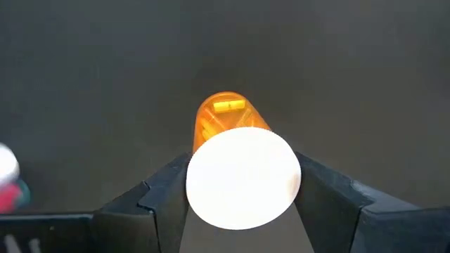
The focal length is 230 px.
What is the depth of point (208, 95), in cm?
18.5
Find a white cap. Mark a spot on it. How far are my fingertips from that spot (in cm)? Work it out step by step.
Where the fingertips would meet: pixel (246, 165), depth ~ 10.9 cm
White cap: pixel (242, 178), depth ~ 8.3 cm
Forward = object depth - fingertip depth = 8.3 - 10.9 = -2.6 cm
Right of the fingertips ~ -0.4 cm
Down from the fingertips ~ 0.0 cm
Distance = sqrt(forward**2 + right**2 + down**2) = sqrt((-2.6)**2 + (-0.4)**2 + 0.0**2) = 2.6 cm
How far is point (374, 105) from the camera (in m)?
0.180
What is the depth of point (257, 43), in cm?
17.4
